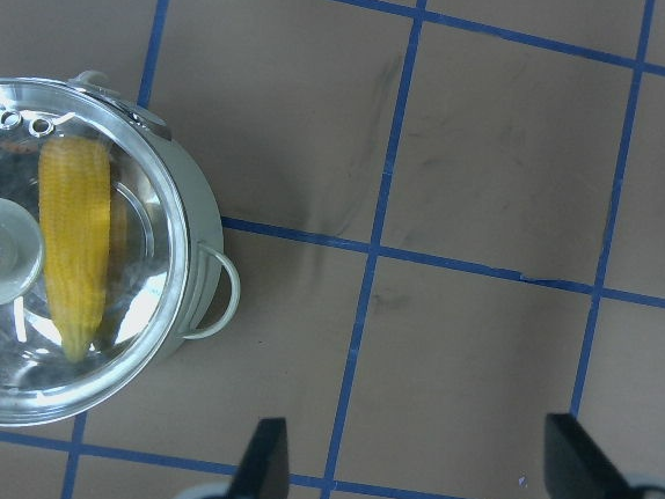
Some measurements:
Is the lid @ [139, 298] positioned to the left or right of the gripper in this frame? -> left
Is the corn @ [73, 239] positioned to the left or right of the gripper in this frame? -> left
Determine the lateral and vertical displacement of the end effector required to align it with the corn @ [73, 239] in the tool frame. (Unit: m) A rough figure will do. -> left by 0.25m, up by 0.03m
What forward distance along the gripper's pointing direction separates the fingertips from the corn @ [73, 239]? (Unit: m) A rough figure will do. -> around 0.26m
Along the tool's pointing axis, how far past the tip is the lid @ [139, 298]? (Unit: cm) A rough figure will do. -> around 31cm
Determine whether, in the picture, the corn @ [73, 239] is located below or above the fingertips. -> above
